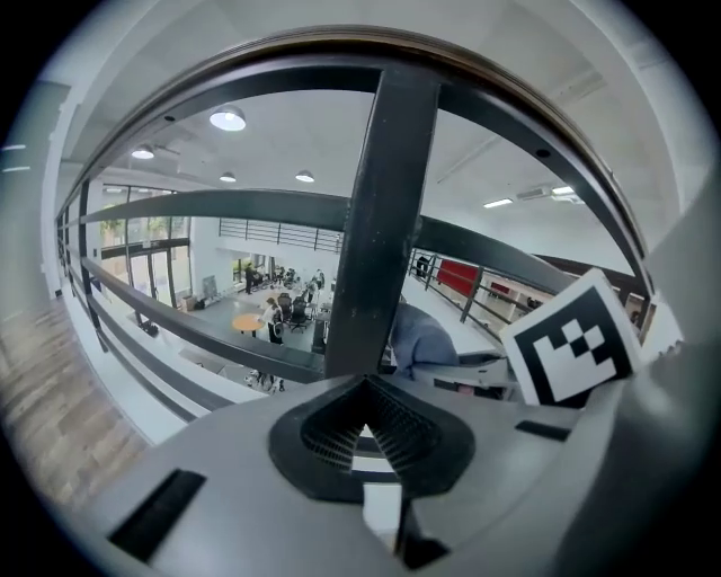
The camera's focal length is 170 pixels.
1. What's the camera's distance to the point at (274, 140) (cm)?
~375.7 centimeters
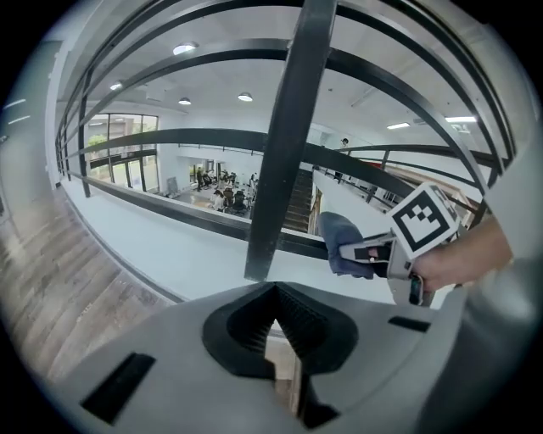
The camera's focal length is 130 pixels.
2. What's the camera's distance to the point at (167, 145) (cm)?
~510.1 centimeters
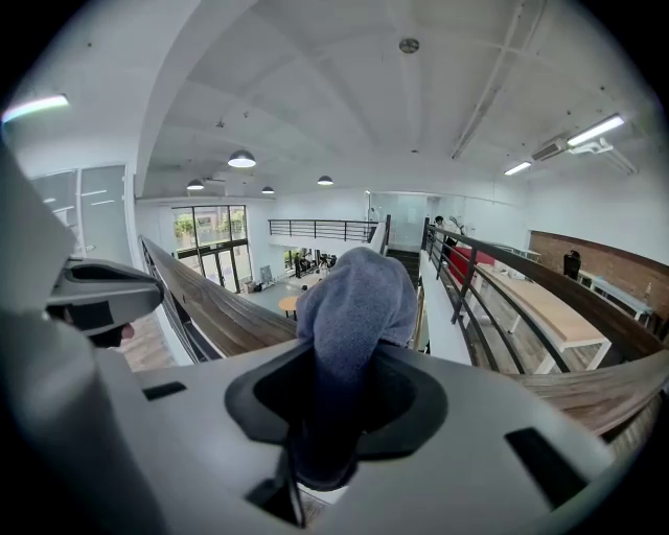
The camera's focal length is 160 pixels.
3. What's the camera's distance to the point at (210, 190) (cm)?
~490.6 centimeters
